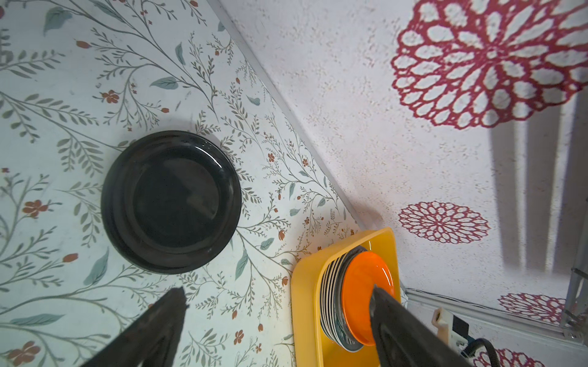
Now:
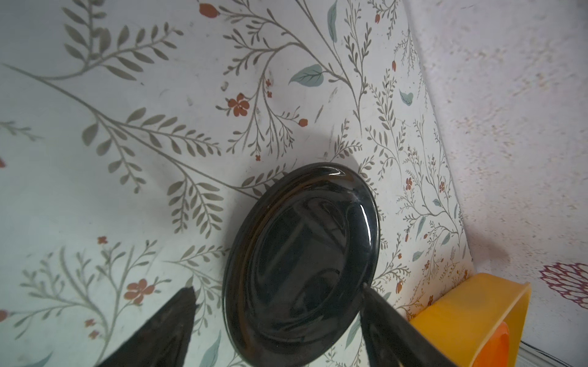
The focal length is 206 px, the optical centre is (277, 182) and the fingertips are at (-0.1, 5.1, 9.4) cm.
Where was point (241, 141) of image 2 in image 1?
[115, 118]
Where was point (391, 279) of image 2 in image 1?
[271, 228]
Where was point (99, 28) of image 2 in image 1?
[5, 51]
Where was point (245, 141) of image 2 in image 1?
[117, 118]
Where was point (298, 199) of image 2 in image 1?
[158, 152]
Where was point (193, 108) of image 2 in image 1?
[74, 96]
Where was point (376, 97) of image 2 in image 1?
[226, 98]
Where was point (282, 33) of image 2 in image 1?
[140, 58]
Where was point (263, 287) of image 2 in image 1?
[144, 215]
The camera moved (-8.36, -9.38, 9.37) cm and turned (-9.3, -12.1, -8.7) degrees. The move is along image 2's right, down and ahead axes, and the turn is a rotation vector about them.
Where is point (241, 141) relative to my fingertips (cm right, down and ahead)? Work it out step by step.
Match in image 1: (115, 118)
Lens distortion: small
Corrected for the turn = (115, 118) rotated by (9.3, 12.1, 8.7) degrees = (180, 70)
Shift in y = 70 − 141 = -71 px
Pixels from centre = 70 − 182 = -112 px
Depth = (focal length × move down − pixels from centre × move ahead) ÷ shift = (206 × (-9.38) − (-112) × 9.37) ÷ (-71) = (-1932.28 − (-1049.44)) ÷ (-71) = -882.84 ÷ (-71) = 12.4 cm
Right of the camera ≈ -2.1 cm
Down from the camera ≈ -2.3 cm
Offset = (right, down, depth) − fingertips = (-2.1, -2.3, 12.4) − (-0.1, 5.1, 9.4) = (-2.0, -7.4, 3.0) cm
Is that point where the fingertips would close? no
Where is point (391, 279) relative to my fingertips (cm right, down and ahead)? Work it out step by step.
Match in image 1: (271, 228)
Lens distortion: small
Corrected for the turn = (271, 228) rotated by (9.3, 12.1, 8.7) degrees = (310, 196)
Shift in y = 196 − 279 = -83 px
Pixels from centre = 196 − 182 = 14 px
Depth = (focal length × move down − pixels from centre × move ahead) ÷ shift = (206 × (-9.38) − 14 × 9.37) ÷ (-83) = (-1932.28 − 131.18) ÷ (-83) = -2063.46 ÷ (-83) = 24.9 cm
Right of the camera ≈ 14.0 cm
Down from the camera ≈ 11.1 cm
Offset = (right, down, depth) − fingertips = (14.0, 11.1, 24.9) − (-0.1, 5.1, 9.4) = (14.1, 6.0, 15.5) cm
Is that point where the fingertips would close? no
